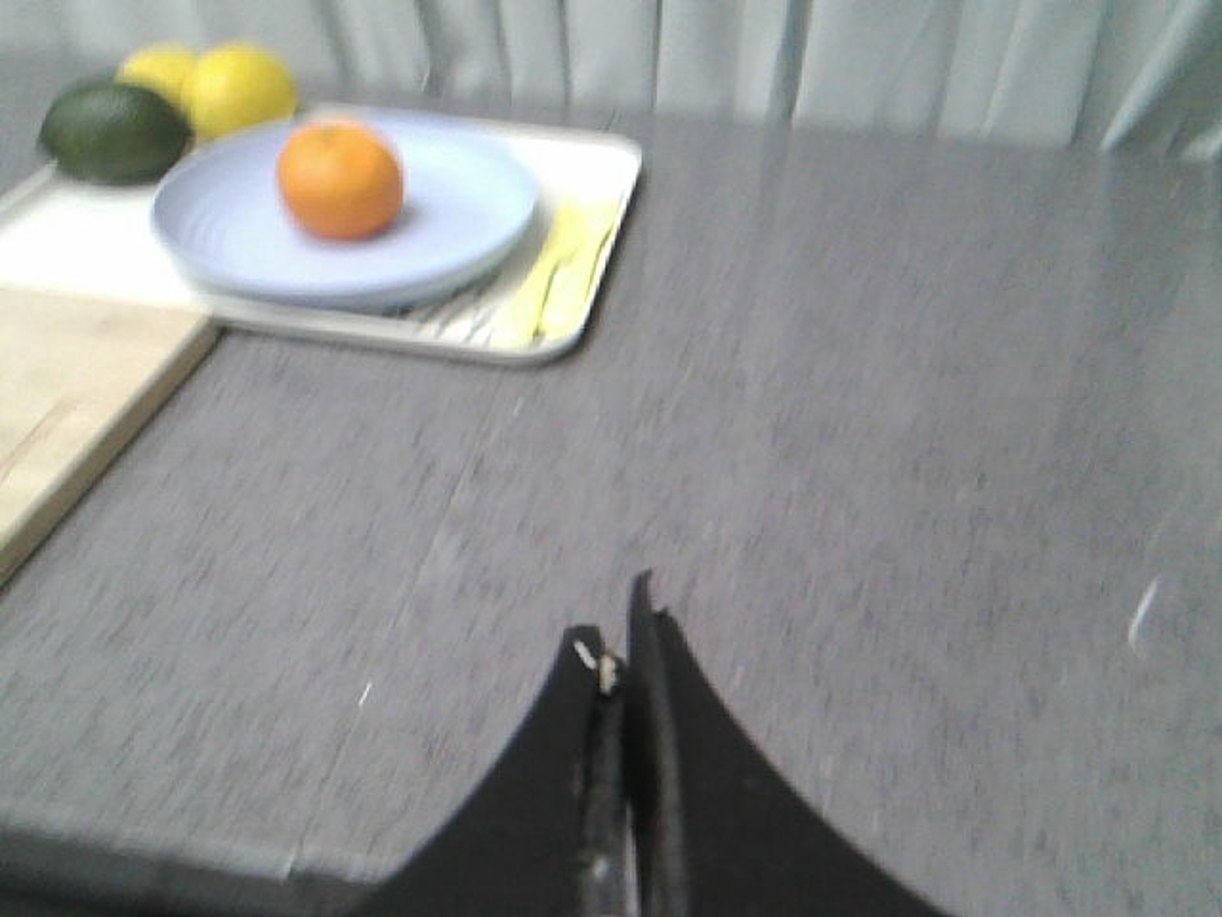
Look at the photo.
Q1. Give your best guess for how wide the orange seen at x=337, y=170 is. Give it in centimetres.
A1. The estimated width of the orange seen at x=337, y=170 is 7.1cm.

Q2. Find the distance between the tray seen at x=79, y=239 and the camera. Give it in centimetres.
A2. The estimated depth of the tray seen at x=79, y=239 from the camera is 57.8cm.

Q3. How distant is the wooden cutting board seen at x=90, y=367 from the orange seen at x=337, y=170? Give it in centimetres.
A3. The straight-line distance between the orange seen at x=337, y=170 and the wooden cutting board seen at x=90, y=367 is 17.0cm.

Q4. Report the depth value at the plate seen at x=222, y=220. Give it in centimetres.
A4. In camera coordinates, the plate seen at x=222, y=220 has a depth of 58.8cm.

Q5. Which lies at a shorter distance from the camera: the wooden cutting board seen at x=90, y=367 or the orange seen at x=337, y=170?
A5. Of the wooden cutting board seen at x=90, y=367 and the orange seen at x=337, y=170, nearest the camera position is the wooden cutting board.

